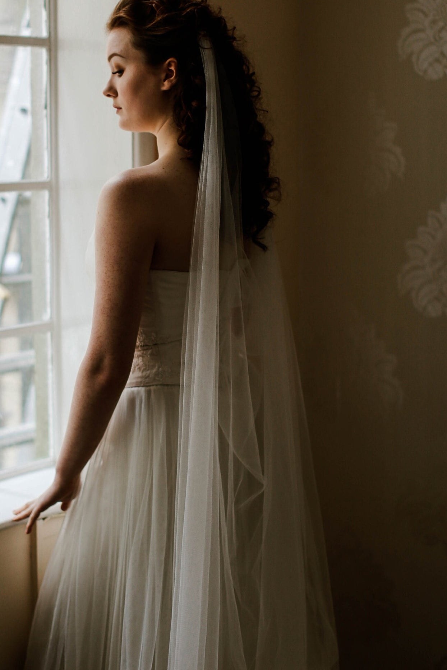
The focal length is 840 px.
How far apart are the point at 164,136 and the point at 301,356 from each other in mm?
914

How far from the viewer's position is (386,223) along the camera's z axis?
2154 mm

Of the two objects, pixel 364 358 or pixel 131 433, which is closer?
pixel 131 433

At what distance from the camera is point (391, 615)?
228cm

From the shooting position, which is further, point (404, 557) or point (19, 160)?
point (19, 160)

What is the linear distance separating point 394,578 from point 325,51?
140 cm

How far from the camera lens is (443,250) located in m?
2.10

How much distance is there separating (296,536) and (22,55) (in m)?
1.31

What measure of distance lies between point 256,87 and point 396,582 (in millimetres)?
1342

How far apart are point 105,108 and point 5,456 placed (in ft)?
3.07

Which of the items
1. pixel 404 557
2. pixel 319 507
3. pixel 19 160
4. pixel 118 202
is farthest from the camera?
pixel 19 160

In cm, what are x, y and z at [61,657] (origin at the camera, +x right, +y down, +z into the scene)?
(-31, 62, 166)

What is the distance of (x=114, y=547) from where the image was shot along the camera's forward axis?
1625mm

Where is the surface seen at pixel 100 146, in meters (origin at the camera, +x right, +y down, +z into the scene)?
(-0.28, -0.42, 1.86)

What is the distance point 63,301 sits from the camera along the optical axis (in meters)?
1.99

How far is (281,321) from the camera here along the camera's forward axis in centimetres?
171

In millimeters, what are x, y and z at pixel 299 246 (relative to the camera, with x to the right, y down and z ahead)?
(205, -241, 2276)

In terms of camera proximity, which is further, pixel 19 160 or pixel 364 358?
pixel 19 160

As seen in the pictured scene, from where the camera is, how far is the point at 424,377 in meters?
2.17

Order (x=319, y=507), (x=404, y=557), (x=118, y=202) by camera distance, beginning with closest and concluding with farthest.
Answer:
(x=118, y=202), (x=319, y=507), (x=404, y=557)

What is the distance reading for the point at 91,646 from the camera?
1626 millimetres

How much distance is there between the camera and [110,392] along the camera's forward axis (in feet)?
5.03

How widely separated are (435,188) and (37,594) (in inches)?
52.0
